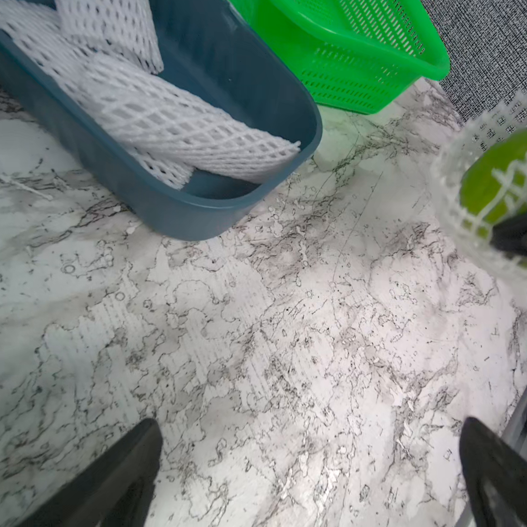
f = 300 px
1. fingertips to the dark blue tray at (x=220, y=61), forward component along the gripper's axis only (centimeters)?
Approximately 23.7 centimeters.
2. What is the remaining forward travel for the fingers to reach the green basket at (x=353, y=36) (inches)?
Approximately 9.5 inches.
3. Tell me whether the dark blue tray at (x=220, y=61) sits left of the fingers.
Yes.
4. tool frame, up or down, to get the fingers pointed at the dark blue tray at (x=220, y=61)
Up.
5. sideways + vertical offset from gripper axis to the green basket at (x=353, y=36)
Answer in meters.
0.042 meters to the right, then 0.129 meters up.
